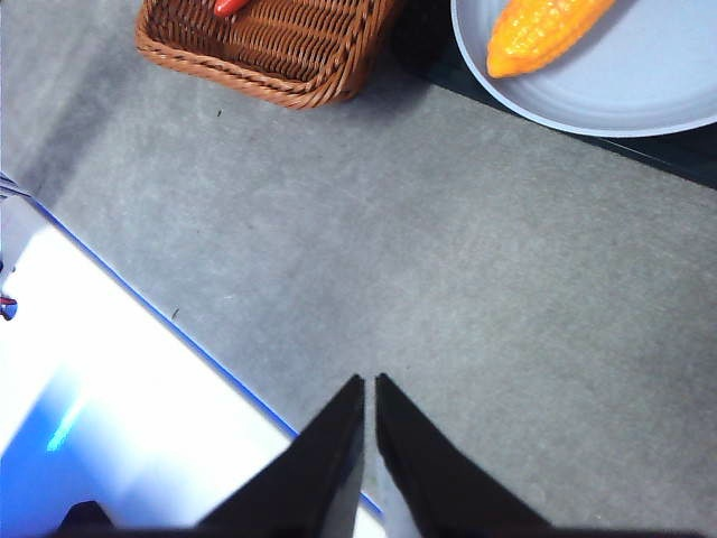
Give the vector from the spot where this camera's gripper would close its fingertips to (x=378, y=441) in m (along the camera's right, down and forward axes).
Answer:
(0.001, 0.005, -0.022)

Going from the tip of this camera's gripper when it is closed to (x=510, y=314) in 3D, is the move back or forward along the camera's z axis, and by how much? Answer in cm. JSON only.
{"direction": "forward", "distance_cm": 14.8}

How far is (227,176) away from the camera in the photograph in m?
0.377

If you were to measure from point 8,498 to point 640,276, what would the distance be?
0.475 m

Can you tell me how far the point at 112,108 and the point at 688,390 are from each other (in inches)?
18.74

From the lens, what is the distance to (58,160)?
1.535 feet

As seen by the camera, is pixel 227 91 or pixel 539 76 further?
pixel 227 91

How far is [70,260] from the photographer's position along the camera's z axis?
42.7cm

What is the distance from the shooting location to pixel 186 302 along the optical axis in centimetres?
36.8

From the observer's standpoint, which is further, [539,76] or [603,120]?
[539,76]

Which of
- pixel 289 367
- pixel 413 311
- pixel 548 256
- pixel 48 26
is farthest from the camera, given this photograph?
pixel 48 26

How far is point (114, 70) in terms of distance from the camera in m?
0.463

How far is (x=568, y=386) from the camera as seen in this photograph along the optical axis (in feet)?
0.827

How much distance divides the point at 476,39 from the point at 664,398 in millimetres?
210

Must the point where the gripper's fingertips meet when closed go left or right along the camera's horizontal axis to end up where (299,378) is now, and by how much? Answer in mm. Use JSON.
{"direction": "left", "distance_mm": 43}

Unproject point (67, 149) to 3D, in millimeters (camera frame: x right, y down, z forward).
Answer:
(-275, -108, 466)

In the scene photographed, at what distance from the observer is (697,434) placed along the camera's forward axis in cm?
22.7

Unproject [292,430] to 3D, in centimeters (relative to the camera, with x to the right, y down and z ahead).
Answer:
(-4.6, 10.0, 31.0)

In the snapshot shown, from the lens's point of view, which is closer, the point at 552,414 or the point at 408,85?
the point at 552,414

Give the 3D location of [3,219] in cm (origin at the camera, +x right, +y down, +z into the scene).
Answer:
(-34.2, -4.6, 47.7)

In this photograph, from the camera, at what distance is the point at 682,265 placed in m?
0.243

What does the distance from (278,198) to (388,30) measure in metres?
0.130

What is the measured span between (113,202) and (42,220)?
0.280 ft

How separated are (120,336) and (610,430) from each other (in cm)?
33.5

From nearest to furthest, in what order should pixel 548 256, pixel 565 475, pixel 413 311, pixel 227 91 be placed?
pixel 565 475 < pixel 548 256 < pixel 413 311 < pixel 227 91

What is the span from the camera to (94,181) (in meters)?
0.440

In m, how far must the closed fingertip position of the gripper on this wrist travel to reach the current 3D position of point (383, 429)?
0.029
